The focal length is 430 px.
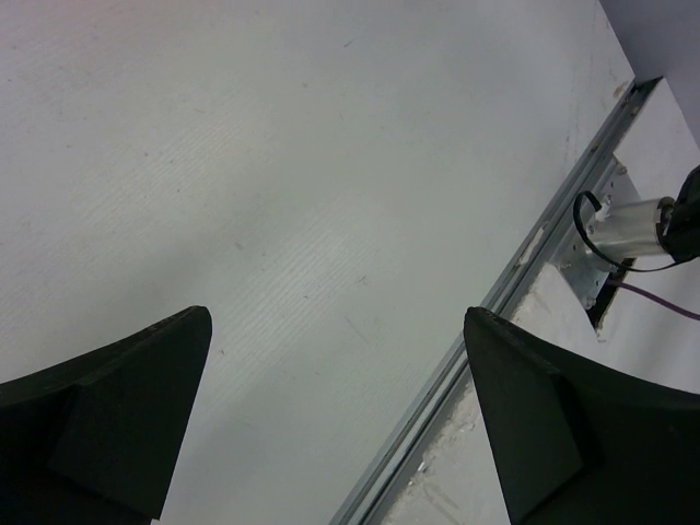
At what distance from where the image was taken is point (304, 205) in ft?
1.131

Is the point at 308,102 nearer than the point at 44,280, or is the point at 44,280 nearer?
the point at 44,280

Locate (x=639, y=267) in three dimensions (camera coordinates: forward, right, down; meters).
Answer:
(0.583, 0.395, -0.001)

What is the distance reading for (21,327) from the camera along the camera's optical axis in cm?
25.1

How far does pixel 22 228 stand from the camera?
25.3 cm

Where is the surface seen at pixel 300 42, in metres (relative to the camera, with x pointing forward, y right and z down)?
(0.349, -0.043, -0.186)

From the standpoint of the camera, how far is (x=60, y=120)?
26.5cm

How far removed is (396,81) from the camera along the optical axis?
396 millimetres

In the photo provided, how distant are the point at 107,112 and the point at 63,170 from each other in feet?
0.156

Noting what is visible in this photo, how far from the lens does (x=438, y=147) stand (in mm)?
417

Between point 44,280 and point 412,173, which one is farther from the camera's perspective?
point 412,173

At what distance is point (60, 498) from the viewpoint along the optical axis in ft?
0.248

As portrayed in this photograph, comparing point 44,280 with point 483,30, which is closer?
point 44,280

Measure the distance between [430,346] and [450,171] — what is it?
0.173 meters

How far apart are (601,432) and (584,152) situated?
566mm

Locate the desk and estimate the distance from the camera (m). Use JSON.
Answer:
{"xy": [273, 164], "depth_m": 0.333}

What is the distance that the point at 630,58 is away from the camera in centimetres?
63.9

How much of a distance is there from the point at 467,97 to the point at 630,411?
0.435 meters
